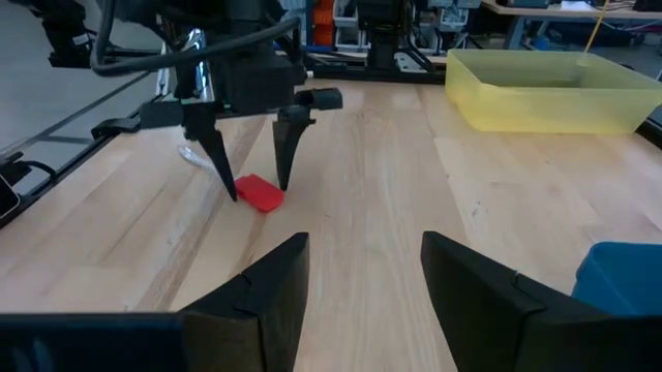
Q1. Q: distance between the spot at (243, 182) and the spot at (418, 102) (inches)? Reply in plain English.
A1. Going straight from the spot at (243, 182) to the spot at (418, 102) covers 13.2 inches.

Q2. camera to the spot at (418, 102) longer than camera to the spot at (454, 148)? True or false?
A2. true

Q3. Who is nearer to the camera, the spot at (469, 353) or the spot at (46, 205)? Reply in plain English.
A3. Weighing the spot at (469, 353) against the spot at (46, 205) for camera distance, the nearer is the spot at (469, 353).

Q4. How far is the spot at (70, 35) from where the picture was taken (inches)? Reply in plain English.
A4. The spot at (70, 35) has a depth from the camera of 24.6 inches.

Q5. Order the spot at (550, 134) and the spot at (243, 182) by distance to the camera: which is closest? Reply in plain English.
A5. Comparing the spot at (550, 134) and the spot at (243, 182), the smaller distance from the camera belongs to the spot at (243, 182).

